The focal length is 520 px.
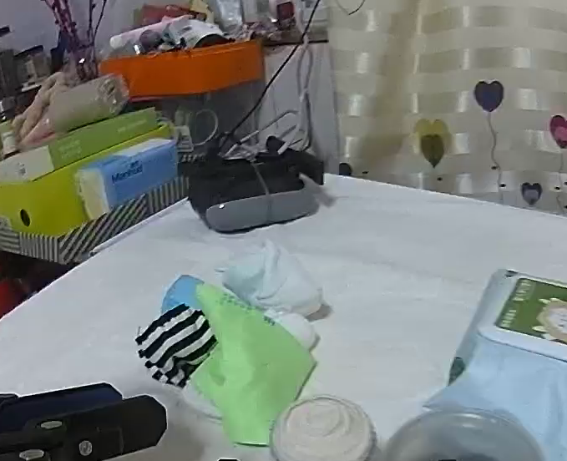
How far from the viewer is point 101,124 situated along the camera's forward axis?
28.29 inches

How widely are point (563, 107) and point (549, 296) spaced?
0.496 m

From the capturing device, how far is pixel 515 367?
225mm

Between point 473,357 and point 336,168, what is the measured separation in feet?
1.787

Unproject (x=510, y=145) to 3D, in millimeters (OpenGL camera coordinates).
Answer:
(320, 134, -687)

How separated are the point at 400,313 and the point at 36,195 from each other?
19.35 inches

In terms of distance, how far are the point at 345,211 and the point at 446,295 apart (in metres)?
0.209

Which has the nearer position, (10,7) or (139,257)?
(139,257)

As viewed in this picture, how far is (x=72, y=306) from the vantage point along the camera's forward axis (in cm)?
46.7

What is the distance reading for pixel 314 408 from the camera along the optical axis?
197 mm

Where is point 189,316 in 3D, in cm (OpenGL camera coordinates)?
(-6.2, -5.5, -33.2)

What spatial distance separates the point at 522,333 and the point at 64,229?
60.4 centimetres

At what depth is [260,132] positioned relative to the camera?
0.996m

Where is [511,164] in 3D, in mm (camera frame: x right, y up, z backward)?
(326, 107, -697)

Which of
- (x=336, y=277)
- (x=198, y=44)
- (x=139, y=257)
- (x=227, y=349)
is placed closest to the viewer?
(x=227, y=349)

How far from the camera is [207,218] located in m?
0.590

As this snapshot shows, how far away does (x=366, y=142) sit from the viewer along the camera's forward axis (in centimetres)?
73.6

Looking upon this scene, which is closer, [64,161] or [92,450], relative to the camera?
[92,450]

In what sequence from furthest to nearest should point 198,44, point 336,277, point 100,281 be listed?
point 198,44 > point 100,281 > point 336,277

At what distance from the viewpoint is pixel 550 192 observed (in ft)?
2.284

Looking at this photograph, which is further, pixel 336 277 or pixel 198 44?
pixel 198 44

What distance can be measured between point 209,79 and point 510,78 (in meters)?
0.476

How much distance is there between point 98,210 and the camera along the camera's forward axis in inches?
25.89
